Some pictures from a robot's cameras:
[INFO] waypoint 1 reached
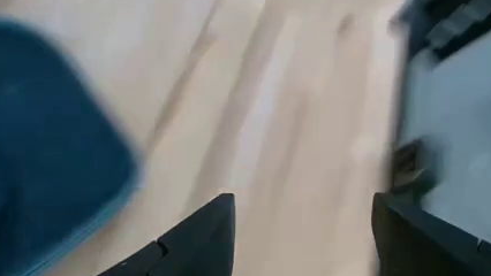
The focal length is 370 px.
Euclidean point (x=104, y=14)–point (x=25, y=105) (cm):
11.3
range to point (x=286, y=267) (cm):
31.1
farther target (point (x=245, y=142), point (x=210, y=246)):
point (x=245, y=142)
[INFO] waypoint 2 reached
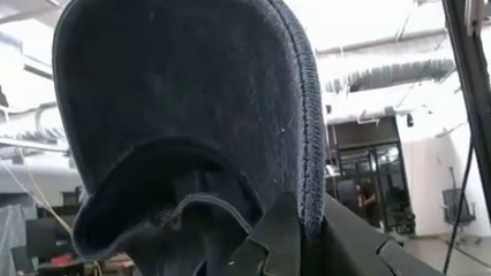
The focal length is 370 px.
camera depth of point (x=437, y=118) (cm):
491.0
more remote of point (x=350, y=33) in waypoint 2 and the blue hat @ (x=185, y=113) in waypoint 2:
point (x=350, y=33) in waypoint 2
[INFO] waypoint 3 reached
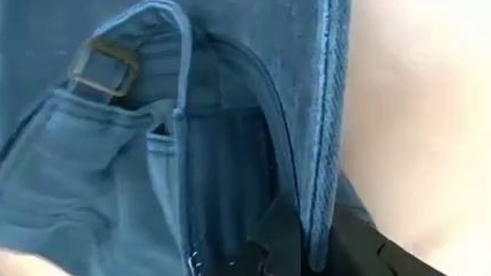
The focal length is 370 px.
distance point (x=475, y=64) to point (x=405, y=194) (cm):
5.8
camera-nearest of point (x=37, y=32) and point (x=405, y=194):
point (x=405, y=194)
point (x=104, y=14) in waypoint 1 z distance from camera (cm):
33.5
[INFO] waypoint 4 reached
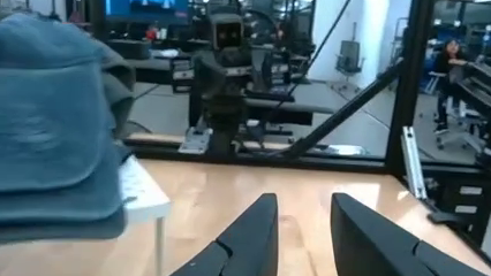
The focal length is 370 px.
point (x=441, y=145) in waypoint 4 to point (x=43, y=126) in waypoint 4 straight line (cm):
495.0
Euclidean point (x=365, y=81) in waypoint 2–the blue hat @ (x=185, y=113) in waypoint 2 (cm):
457.1
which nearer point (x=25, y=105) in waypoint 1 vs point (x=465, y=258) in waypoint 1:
point (x=465, y=258) in waypoint 1
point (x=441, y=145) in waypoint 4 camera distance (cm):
445.6
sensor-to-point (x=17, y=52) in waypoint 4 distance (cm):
20.6
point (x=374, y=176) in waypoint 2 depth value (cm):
479.2
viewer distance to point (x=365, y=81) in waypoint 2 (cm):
445.5
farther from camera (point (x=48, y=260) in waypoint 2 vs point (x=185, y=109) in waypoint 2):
point (x=48, y=260) in waypoint 2
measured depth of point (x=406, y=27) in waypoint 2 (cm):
395.7
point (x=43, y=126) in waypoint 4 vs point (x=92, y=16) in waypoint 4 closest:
point (x=43, y=126) in waypoint 4
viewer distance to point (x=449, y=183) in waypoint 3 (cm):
14.4
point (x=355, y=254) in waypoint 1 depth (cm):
33.9
